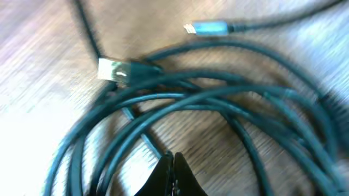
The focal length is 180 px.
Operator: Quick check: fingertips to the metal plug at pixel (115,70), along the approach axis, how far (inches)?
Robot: 0.9 in
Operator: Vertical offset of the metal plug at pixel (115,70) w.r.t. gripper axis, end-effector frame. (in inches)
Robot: up by 1.7 in
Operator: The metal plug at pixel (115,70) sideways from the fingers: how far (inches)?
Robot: left by 1.2 in
